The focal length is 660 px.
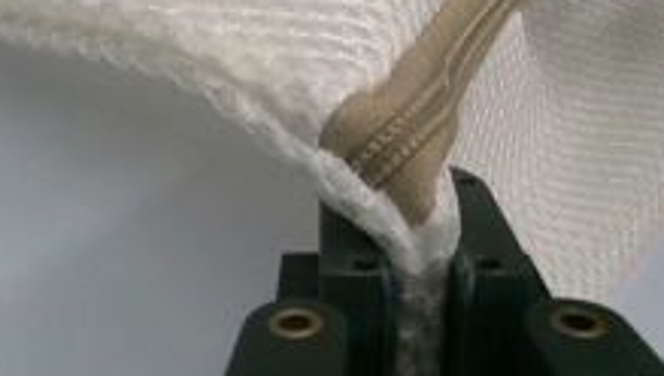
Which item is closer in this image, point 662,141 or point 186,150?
point 186,150

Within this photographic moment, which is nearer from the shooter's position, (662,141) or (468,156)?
(468,156)

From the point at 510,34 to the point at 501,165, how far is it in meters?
0.031

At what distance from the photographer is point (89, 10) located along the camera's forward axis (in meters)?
0.090

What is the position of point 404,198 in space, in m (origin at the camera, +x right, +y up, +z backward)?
(0.010, -0.001, -0.087)

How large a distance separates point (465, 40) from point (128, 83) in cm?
6.2

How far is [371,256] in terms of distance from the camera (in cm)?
8.1

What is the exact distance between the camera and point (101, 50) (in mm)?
91

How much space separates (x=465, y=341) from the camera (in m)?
0.074

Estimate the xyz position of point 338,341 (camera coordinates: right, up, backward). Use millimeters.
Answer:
(1, -15, -64)

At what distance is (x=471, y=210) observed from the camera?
89mm

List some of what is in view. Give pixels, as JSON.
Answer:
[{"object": "tan zipper", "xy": [447, 71]}]

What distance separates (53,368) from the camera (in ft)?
0.341

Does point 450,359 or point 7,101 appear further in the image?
point 7,101

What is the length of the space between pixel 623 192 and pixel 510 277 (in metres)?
0.088

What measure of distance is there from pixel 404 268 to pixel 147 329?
2.02 inches

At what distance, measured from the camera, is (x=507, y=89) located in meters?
0.141

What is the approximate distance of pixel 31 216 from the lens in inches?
4.50
